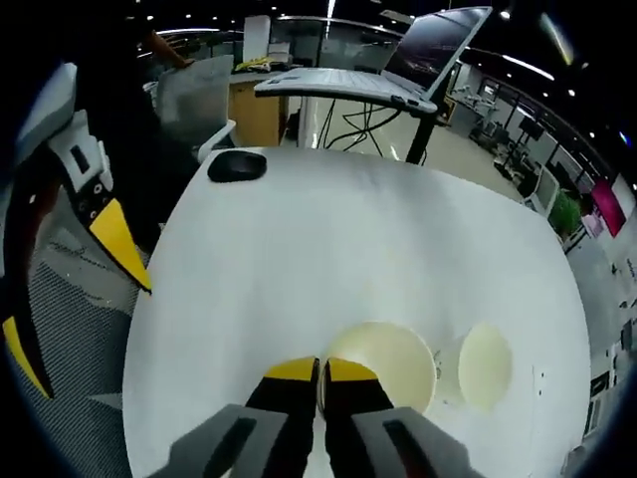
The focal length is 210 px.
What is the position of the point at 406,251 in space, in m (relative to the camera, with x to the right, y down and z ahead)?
(0.115, -0.005, 0.258)

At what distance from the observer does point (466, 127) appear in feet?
9.46

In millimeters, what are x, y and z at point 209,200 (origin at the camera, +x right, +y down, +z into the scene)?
(-162, -81, 271)

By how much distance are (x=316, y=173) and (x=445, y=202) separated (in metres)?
0.25

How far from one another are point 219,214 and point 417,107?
32.1cm

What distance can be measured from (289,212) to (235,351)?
18.2 cm

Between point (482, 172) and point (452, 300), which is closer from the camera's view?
point (452, 300)

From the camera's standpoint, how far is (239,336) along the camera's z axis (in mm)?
178

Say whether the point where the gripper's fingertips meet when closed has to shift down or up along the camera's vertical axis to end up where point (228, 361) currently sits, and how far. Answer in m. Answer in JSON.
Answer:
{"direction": "down", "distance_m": 0.043}

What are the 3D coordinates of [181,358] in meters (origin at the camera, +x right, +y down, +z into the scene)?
(-0.135, 0.101, 0.154)

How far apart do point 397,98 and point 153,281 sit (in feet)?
1.31

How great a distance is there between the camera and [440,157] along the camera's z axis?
2.03m

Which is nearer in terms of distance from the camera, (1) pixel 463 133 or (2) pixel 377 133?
(2) pixel 377 133

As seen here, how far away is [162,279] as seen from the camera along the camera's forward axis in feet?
0.64

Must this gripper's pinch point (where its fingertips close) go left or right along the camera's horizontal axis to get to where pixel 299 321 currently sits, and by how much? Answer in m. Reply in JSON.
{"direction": "left", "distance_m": 0.031}

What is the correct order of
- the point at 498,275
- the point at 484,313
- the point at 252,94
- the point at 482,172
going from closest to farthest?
the point at 484,313, the point at 498,275, the point at 252,94, the point at 482,172

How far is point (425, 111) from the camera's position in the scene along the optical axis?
22.4cm

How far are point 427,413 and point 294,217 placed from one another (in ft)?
0.93

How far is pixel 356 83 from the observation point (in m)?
0.25

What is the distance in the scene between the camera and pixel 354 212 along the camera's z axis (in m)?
0.28

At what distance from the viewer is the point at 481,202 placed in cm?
37.5

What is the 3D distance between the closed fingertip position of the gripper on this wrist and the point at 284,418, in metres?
0.08

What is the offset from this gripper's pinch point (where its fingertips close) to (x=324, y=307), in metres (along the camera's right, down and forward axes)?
(-0.006, -0.003, 0.078)

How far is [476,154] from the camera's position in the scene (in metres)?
2.56

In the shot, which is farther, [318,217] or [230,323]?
[318,217]

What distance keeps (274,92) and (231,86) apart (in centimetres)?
147.7

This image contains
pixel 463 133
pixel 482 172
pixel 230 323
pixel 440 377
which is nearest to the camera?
pixel 440 377
